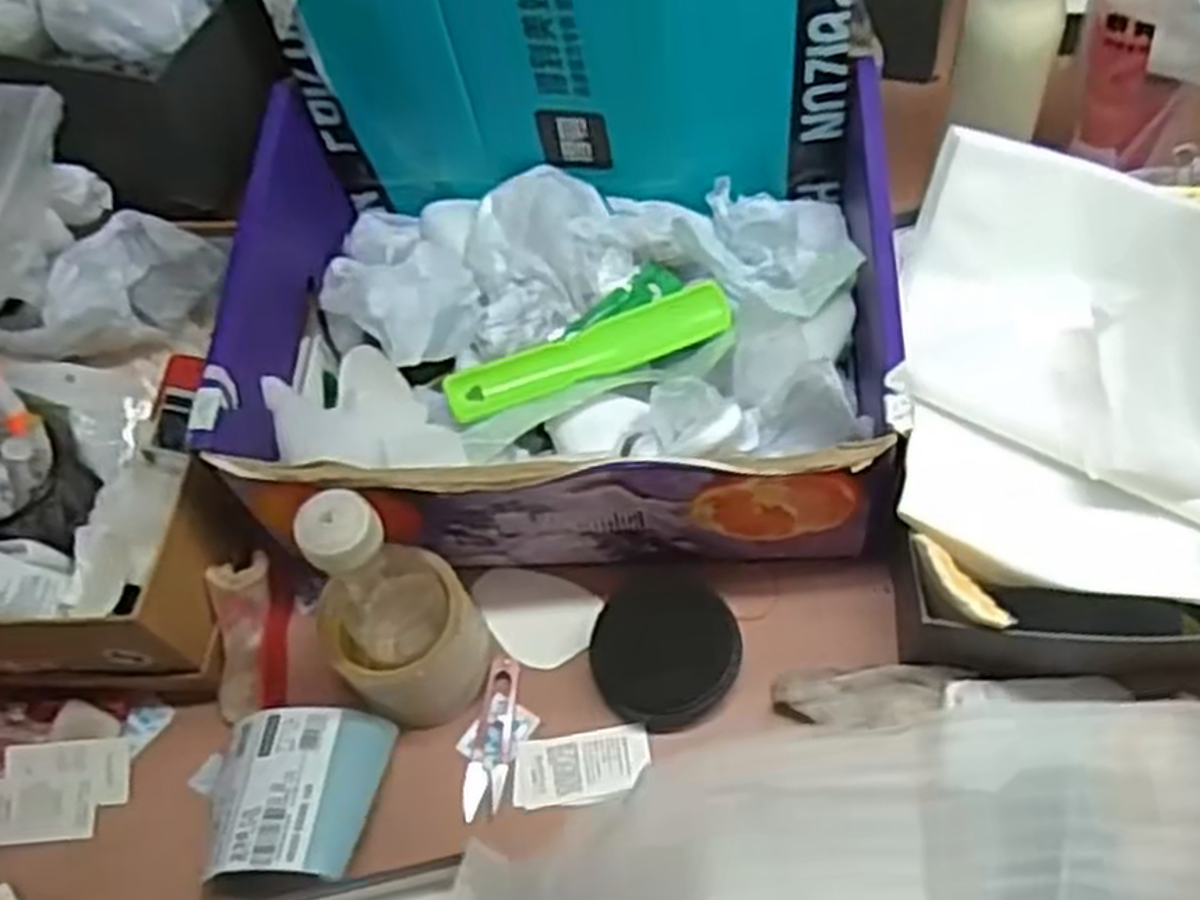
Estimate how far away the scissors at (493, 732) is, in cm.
68.4
